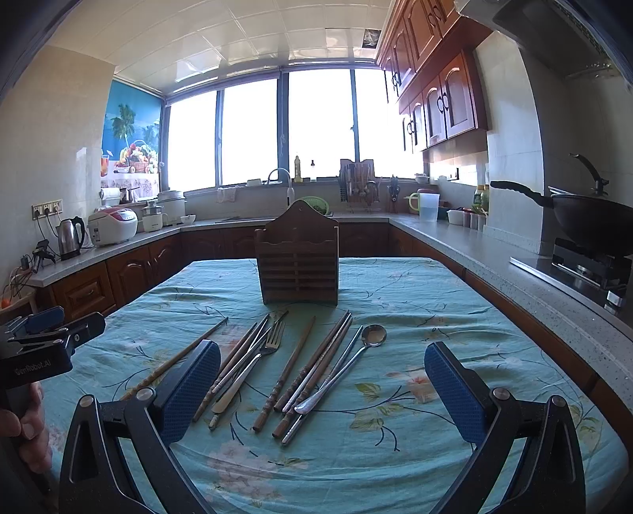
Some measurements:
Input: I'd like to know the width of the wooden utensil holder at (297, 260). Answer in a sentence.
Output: The wooden utensil holder at (297, 260) measures 13.6cm across.
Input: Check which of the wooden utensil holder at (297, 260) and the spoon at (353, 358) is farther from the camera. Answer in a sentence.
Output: Comparing how far the wooden utensil holder at (297, 260) and the spoon at (353, 358) are from the camera, the farther is the wooden utensil holder.
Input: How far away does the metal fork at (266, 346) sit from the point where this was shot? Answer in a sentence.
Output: The depth of the metal fork at (266, 346) is 29.2cm.
